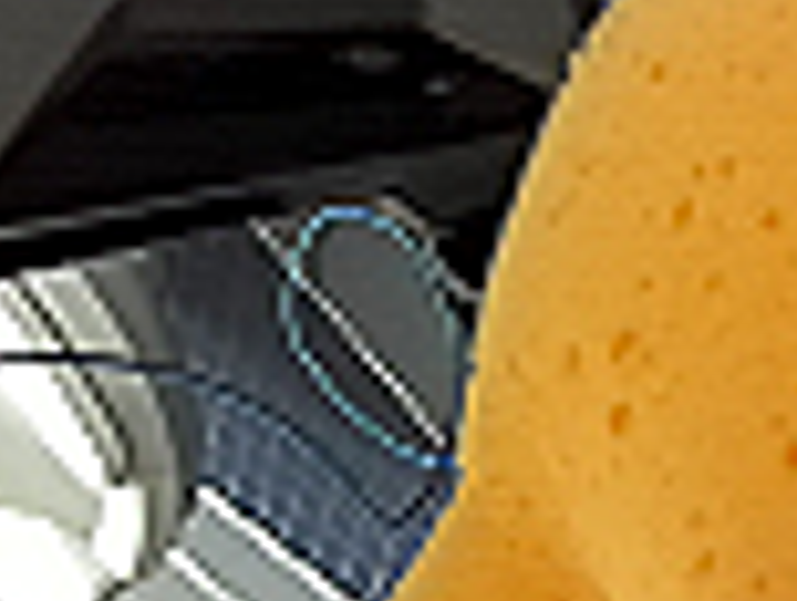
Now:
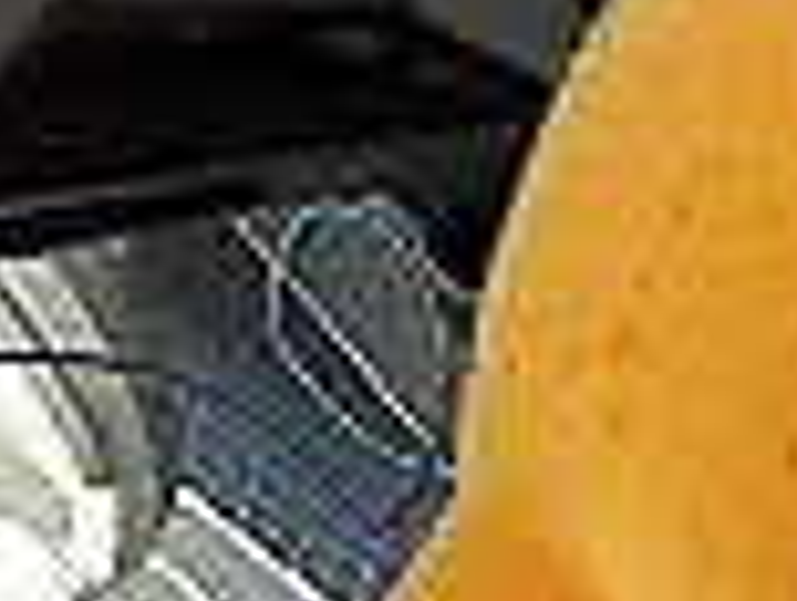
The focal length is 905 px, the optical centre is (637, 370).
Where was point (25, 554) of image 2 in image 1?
[57, 553]
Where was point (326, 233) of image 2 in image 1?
[342, 235]
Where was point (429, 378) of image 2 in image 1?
[439, 376]
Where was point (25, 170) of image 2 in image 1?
[68, 187]
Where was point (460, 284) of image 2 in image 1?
[467, 285]
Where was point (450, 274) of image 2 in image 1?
[458, 274]
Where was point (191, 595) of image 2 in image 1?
[210, 590]
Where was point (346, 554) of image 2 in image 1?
[362, 549]
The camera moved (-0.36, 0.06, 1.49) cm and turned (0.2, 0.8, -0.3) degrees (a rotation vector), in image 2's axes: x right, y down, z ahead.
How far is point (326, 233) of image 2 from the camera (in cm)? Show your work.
Match in image 1: (342, 235)
Lens distortion: small
Corrected for the turn = (342, 235) rotated by (-0.2, -0.8, 0.3) degrees = (329, 236)
Parallax in x = 329 - 326 = 3 px, too small to triangulate
Estimated depth: about 57.4 cm
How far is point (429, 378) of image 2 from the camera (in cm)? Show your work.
Match in image 1: (439, 376)
Lens distortion: small
Corrected for the turn = (439, 376) rotated by (-0.2, -0.8, 0.3) degrees = (426, 378)
Parallax in x = 426 - 429 = -3 px, too small to triangulate
Estimated depth: about 57.0 cm
